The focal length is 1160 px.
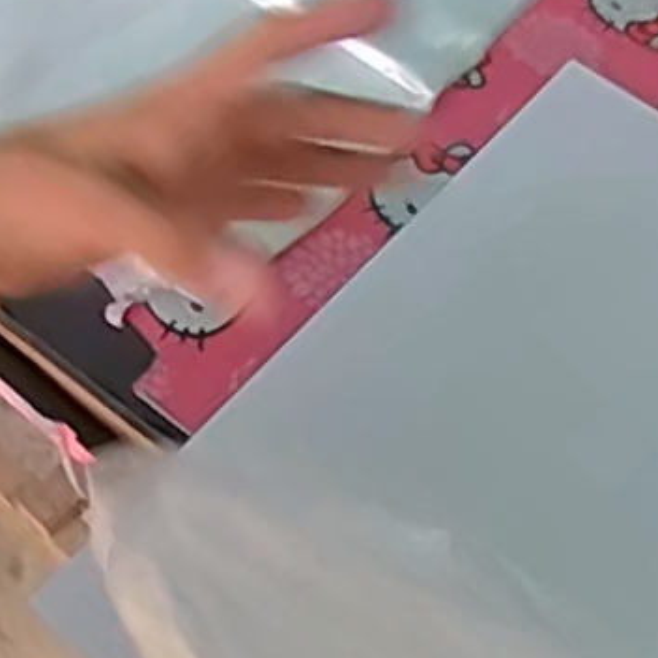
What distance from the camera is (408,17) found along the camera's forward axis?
81.8cm

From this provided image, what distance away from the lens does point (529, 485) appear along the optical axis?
25.72 inches

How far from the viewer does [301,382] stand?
0.65m

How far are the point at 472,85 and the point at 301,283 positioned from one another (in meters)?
0.22

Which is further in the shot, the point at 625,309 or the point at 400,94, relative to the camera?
the point at 400,94

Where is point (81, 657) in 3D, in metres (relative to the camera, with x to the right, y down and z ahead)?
(-0.300, 0.395, 1.414)

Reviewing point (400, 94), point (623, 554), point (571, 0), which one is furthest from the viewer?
point (571, 0)

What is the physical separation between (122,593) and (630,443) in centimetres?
33.0

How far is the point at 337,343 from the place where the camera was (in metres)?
0.67

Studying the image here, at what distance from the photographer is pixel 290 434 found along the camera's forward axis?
2.113 feet

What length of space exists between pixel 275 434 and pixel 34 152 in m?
0.31

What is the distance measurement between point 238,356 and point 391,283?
101mm

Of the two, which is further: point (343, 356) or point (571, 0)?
point (571, 0)

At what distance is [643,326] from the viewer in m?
0.67

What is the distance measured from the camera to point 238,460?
24.93 inches

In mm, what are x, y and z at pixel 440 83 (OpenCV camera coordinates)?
(77, -170, 799)

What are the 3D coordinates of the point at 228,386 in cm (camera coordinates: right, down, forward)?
(-5.7, 3.2, 65.5)

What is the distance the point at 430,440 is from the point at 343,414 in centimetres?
5.1

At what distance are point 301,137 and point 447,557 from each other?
31.1 centimetres

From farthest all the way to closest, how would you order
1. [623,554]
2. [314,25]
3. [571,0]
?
[571,0] → [623,554] → [314,25]

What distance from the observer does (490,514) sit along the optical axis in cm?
65.0

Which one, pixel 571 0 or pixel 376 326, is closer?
pixel 376 326

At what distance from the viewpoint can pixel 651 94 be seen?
82.9 centimetres
